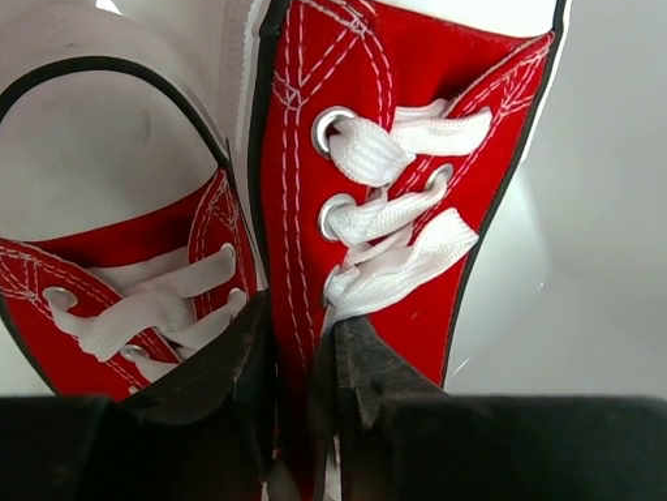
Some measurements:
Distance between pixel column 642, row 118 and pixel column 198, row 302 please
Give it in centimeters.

Looks like 18 centimeters.

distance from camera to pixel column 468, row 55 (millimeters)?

98 millimeters from the camera.

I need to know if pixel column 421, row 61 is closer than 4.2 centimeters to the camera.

no

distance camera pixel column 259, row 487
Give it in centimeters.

The camera is 11 centimeters from pixel column 259, row 487.

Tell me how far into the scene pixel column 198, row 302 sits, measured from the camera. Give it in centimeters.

It's 15 centimeters away.

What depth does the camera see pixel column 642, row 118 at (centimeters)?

Estimated at 20 centimeters.

